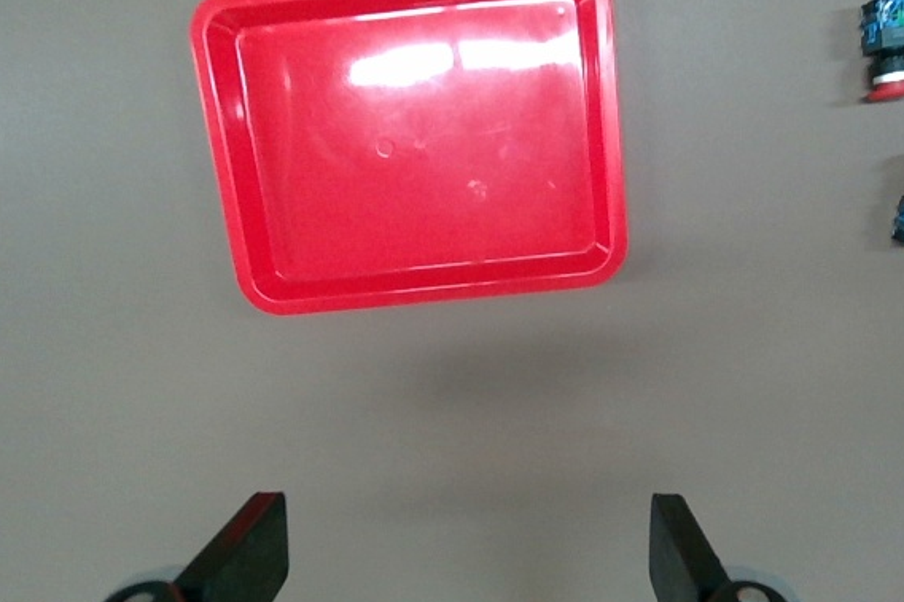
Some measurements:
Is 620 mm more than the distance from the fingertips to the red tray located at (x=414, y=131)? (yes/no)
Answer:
Yes.
